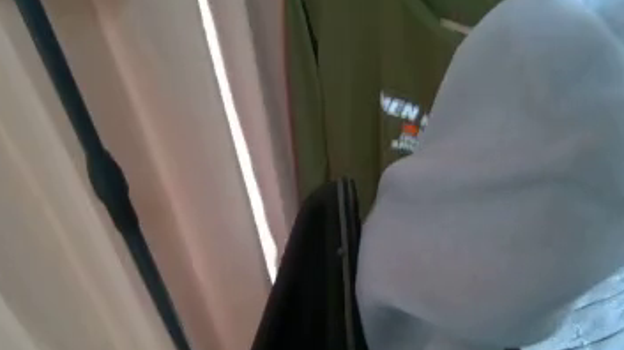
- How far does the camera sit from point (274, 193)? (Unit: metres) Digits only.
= 0.820
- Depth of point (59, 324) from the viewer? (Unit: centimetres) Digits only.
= 85.1
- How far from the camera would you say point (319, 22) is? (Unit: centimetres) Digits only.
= 57.3
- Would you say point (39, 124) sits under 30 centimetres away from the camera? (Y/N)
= N.
